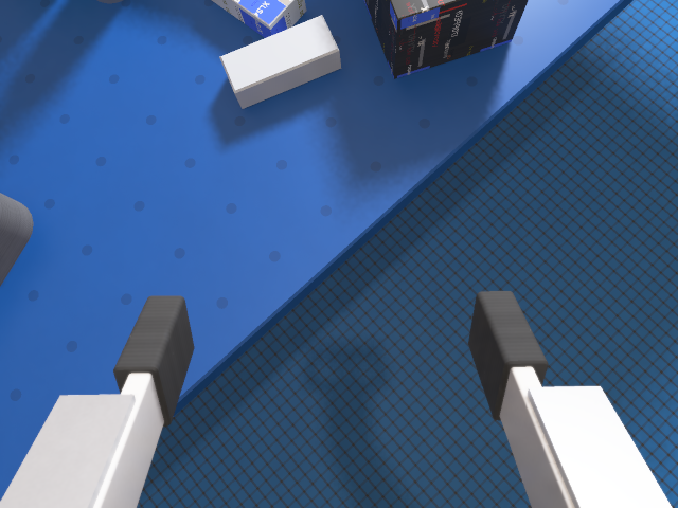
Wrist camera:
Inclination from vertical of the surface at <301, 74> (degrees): 0 degrees
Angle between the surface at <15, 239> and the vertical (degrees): 0 degrees
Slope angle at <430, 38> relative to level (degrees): 90 degrees
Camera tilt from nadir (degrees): 14 degrees
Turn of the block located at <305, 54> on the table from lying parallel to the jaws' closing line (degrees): 22 degrees
